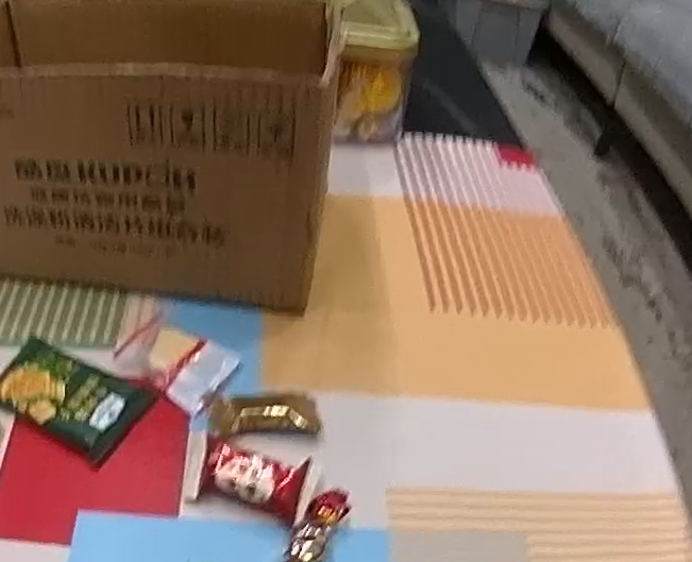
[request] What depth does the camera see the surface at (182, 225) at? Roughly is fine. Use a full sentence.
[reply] From where the picture was taken, the surface at (182, 225) is about 35 cm away.
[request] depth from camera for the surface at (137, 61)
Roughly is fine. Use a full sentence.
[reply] The distance between the camera and the surface at (137, 61) comes out to 43 cm.
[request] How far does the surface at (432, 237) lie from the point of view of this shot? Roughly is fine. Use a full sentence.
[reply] Measured from the camera, the surface at (432, 237) is 47 cm away.
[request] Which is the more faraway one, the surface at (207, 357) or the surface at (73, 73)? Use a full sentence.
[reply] In this photo, of the surface at (207, 357) and the surface at (73, 73), the more distant one is the surface at (207, 357).
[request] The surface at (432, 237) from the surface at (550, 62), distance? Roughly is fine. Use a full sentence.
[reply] The distance separating the surface at (432, 237) and the surface at (550, 62) is roughly 165 cm.
